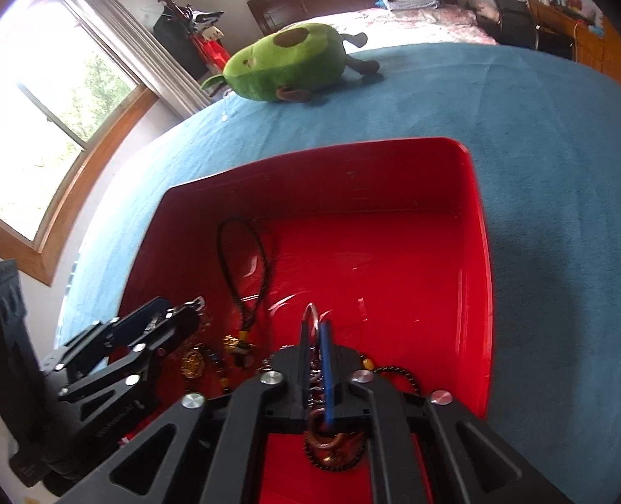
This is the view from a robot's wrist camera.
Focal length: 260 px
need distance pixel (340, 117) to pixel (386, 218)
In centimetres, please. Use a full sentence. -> Taking depth into account, pixel (340, 117) and pixel (386, 218) are 15.0 centimetres apart.
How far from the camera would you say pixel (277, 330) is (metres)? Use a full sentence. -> The distance between the lens and pixel (277, 330) is 0.177 metres.
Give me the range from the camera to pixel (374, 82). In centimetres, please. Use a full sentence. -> The camera is separated from pixel (374, 82) by 27.0 centimetres.
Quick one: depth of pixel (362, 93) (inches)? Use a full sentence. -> The estimated depth of pixel (362, 93) from the camera is 10.5 inches.
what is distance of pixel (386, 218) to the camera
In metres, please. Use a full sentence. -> The camera sees pixel (386, 218) at a depth of 0.179 metres.
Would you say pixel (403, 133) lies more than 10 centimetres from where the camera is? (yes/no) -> Yes.
